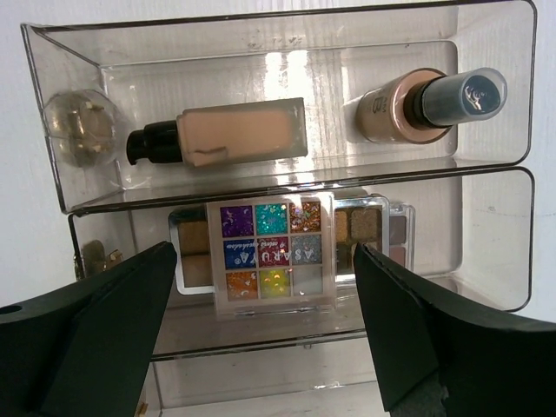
Operator: With x counting up from the image's left edge, would assigning the black cap @ 155,142's x to the small brown bottle @ 413,109 by mistake give an x that is too large or too small?
Robot: too small
Operator: Would denying that the black cap @ 155,142 is to the right of the small brown bottle @ 413,109 be a mistake?
Robot: no
